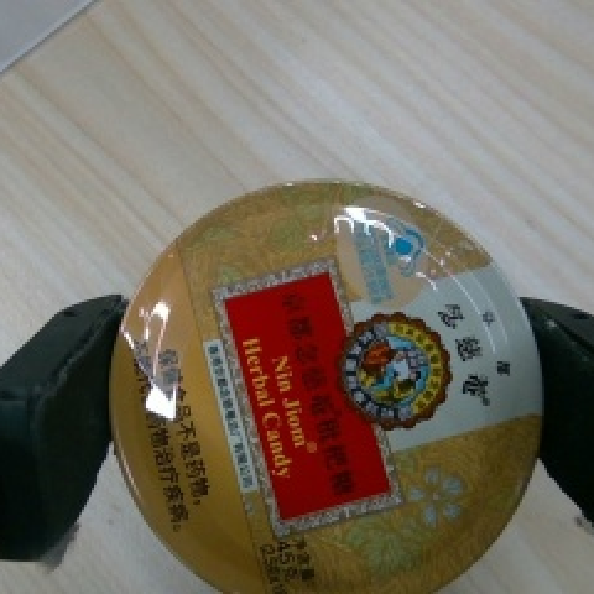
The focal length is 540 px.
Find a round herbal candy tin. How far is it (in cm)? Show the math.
Location: (327, 377)
Endpoints: (112, 387), (540, 387)
Size in the image = 540 − 112 = 428 px
Actual size ≈ 6.3 cm
Distance from the camera = focal length × actual size / size in the image = 540 × 6.3 / 428 = 7.9 cm
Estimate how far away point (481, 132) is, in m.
0.152
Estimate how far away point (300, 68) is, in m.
0.155
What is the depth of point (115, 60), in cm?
15.5
